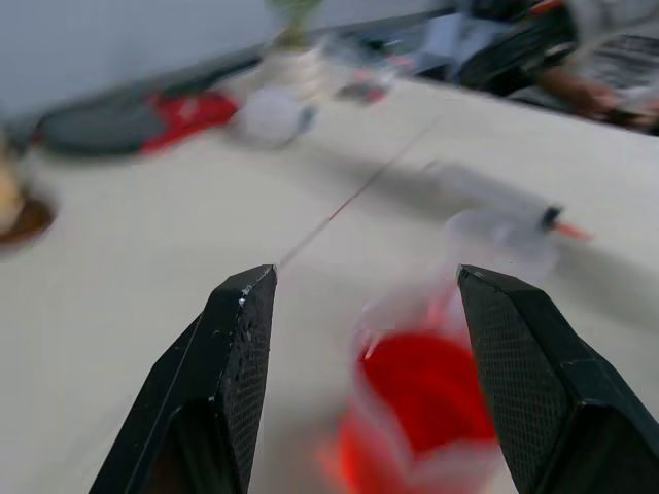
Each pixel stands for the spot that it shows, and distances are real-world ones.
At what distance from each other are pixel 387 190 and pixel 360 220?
70 mm

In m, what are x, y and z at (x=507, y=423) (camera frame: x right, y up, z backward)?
(0.033, -0.033, -0.075)

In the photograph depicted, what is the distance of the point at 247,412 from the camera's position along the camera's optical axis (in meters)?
0.07

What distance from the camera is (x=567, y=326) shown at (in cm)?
6.8

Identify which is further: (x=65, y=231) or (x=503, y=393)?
(x=65, y=231)

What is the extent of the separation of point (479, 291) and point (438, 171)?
17.75 inches

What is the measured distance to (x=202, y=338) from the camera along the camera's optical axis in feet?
0.22

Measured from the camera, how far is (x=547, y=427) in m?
0.06

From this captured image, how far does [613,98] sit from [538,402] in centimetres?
119.1

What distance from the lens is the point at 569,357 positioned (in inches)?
2.46

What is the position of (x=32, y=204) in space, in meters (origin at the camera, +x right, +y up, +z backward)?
(-0.282, 0.042, -0.384)

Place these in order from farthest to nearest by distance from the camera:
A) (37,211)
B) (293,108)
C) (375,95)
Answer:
(375,95)
(293,108)
(37,211)

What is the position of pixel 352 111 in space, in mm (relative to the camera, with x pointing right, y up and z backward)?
(39, 220, -655)

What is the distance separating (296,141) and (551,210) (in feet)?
1.07

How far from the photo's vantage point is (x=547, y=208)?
0.46 m

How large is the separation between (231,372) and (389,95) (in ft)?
2.42

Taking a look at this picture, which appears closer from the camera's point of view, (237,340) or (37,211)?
(237,340)

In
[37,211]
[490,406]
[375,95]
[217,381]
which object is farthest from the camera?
[375,95]

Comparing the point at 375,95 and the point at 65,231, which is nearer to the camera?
the point at 65,231

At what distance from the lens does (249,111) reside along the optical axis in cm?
51.5

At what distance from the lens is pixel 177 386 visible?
0.06 m

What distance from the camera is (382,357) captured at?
217mm
